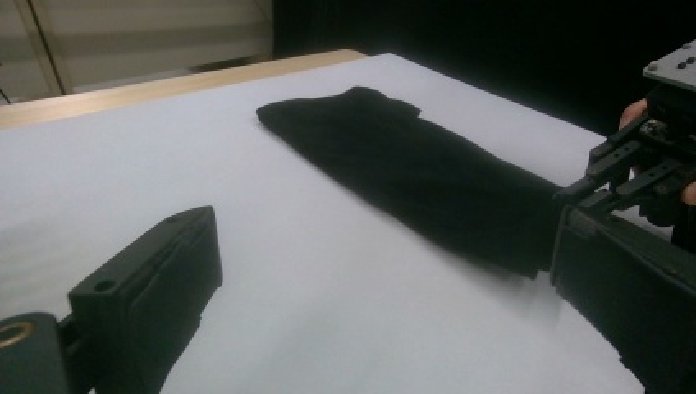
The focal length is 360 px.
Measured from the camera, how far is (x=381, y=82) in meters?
0.560

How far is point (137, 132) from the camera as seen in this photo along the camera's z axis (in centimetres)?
35.5

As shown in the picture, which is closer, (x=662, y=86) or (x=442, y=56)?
(x=662, y=86)

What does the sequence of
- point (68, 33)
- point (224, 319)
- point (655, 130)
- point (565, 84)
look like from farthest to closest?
point (68, 33) → point (565, 84) → point (655, 130) → point (224, 319)

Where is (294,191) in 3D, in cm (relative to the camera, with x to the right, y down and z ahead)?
(-4.8, -0.5, 31.8)

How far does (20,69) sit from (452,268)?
150.7 cm

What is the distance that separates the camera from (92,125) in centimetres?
35.3

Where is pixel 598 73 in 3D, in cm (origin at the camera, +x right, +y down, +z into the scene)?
(48.7, -24.2, 68.8)

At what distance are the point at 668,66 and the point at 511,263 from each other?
6.94 inches

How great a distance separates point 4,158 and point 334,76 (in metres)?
0.403

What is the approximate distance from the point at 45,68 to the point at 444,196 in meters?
1.457

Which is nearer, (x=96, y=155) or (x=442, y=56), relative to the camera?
(x=96, y=155)

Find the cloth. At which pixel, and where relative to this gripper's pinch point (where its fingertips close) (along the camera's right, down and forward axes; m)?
(411, 164), offset (0.055, -0.041, 0.252)

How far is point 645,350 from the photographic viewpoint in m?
0.066

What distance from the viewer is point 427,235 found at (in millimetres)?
296

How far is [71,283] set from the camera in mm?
216

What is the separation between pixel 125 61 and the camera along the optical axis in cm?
133.8

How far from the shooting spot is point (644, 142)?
0.285m
